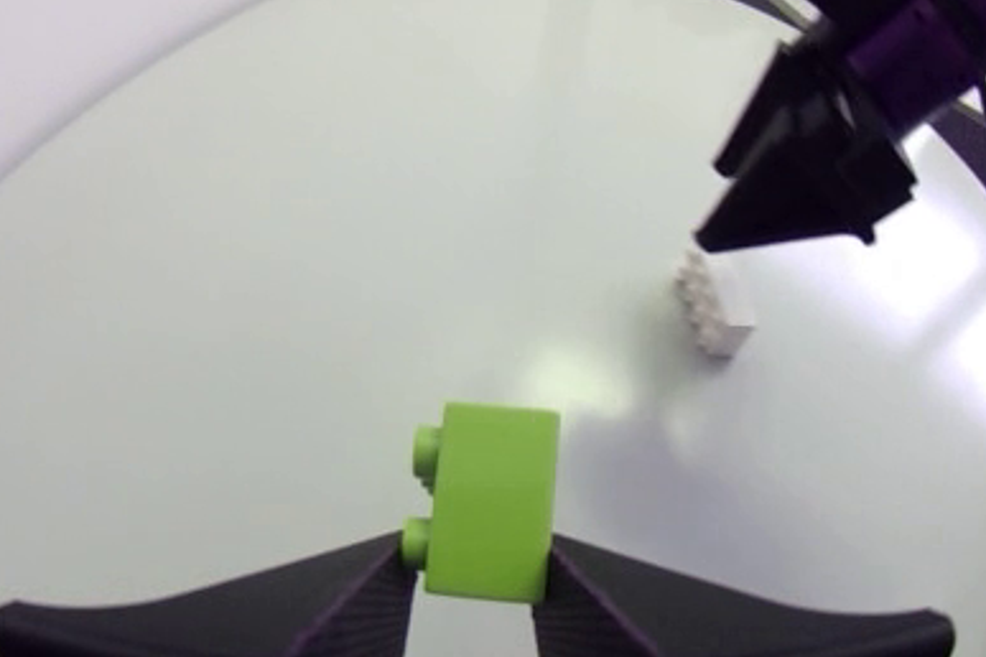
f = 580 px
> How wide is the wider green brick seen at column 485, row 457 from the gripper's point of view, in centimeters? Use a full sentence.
The wider green brick seen at column 485, row 457 is roughly 2.1 cm across.
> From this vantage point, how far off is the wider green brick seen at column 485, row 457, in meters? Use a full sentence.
The estimated depth of the wider green brick seen at column 485, row 457 from the camera is 0.103 m.
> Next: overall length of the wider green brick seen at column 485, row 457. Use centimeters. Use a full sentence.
The actual length of the wider green brick seen at column 485, row 457 is close to 3.4 cm.
